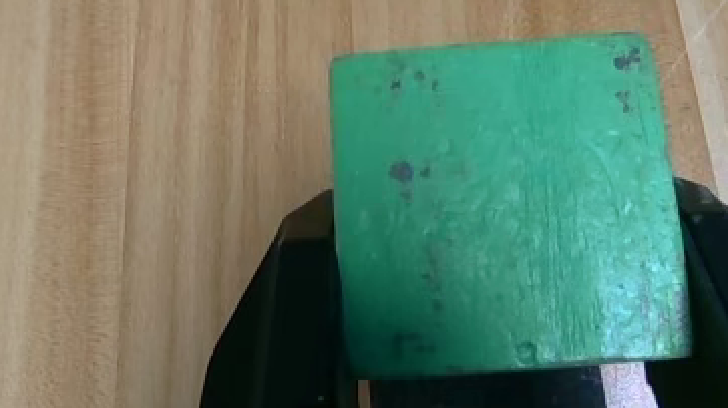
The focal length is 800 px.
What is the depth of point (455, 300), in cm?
10.0
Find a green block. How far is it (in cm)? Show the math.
Location: (505, 206)
Endpoints: (336, 219), (673, 193)
Span in pixels = √((673 - 336)² + (219 - 193)²) = 338 px
True span ≈ 4.3 cm
Distance from the camera = focal length · true span / span in pixels = 800 · 4.3 / 338 = 10.2 cm
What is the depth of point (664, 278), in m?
0.098
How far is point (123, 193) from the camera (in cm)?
19.2
